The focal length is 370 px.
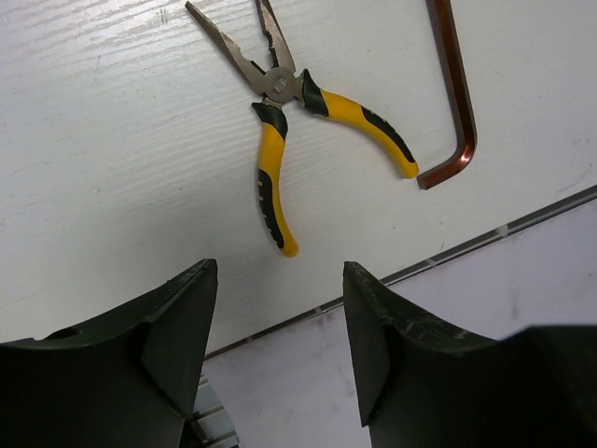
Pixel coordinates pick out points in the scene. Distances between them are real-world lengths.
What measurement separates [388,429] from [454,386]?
0.131ft

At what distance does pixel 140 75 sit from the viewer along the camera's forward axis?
0.190 m

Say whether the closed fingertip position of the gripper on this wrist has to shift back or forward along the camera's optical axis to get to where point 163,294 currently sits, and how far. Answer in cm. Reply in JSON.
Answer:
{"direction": "back", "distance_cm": 4.5}

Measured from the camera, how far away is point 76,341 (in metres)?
0.068

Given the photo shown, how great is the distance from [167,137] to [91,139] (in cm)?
3.9

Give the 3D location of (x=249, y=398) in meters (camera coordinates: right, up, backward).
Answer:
(-0.032, -0.130, -0.278)

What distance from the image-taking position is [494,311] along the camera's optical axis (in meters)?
0.312

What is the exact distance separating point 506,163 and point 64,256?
303 millimetres

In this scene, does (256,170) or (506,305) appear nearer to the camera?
(256,170)

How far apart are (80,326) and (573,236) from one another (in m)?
0.363

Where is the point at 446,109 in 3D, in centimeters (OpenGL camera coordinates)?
(10.3, 7.8, -24.1)

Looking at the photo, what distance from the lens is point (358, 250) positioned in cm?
26.0

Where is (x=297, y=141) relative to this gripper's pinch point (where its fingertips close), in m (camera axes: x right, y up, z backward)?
(0.009, 0.069, -0.073)

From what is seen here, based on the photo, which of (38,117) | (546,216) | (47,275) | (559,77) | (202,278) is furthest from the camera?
(546,216)

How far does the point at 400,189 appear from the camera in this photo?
25.2 centimetres

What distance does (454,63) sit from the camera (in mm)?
226

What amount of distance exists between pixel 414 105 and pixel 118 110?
0.177 metres

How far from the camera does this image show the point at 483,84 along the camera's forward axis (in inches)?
9.51

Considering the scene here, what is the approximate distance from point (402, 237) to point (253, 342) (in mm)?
131

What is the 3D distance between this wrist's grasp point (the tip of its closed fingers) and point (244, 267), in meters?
0.097

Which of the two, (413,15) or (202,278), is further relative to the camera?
(413,15)

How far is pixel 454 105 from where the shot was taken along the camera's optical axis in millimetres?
237

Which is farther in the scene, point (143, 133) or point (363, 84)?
point (363, 84)

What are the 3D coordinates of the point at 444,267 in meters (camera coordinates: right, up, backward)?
(0.118, -0.031, -0.282)

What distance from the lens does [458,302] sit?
0.297 m

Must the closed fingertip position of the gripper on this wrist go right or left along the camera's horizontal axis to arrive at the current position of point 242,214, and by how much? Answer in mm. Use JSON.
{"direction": "left", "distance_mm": 25}

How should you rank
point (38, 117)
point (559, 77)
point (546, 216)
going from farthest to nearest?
point (546, 216) > point (559, 77) > point (38, 117)
